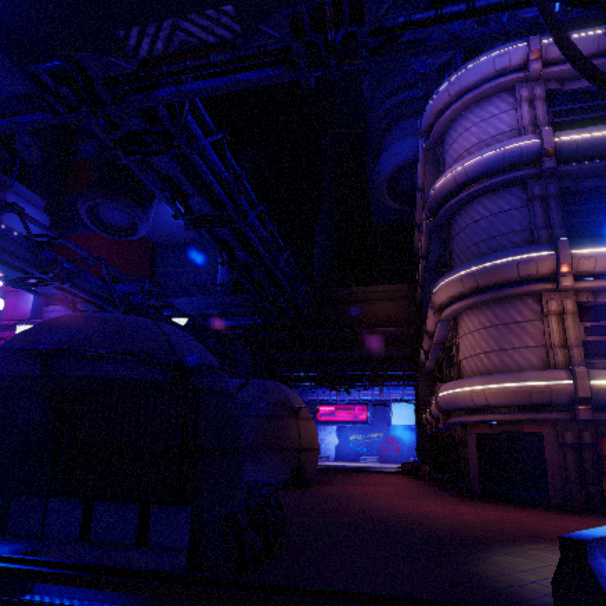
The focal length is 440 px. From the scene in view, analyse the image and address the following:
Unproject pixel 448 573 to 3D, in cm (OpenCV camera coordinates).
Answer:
(231, 432, 685)

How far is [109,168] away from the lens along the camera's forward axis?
1466 inches

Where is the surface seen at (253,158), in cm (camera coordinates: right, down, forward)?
(-560, -1589, 5037)

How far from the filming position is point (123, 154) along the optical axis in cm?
1423

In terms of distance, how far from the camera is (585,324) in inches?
656

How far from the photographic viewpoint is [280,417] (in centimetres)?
2059

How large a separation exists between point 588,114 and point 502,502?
52.5 feet

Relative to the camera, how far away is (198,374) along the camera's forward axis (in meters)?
10.9

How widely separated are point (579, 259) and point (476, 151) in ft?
22.4

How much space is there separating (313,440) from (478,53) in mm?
54396

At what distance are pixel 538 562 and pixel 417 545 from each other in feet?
7.06

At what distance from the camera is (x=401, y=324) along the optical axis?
3576 centimetres

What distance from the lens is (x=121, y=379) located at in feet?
30.8

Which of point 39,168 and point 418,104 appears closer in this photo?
point 418,104

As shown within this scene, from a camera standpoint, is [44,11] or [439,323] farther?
[439,323]

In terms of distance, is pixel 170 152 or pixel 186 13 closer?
pixel 186 13

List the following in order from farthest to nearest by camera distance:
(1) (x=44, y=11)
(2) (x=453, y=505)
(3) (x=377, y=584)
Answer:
(2) (x=453, y=505)
(3) (x=377, y=584)
(1) (x=44, y=11)

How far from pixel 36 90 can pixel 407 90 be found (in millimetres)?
29599

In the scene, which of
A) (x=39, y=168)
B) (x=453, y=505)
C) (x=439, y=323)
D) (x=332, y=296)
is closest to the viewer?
(x=453, y=505)

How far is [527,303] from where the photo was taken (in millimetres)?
17256

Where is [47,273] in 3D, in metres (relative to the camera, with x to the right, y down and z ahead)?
(-10.45, -1.16, 17.77)

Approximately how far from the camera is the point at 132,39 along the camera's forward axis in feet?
15.9

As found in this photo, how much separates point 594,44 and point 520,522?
18521mm
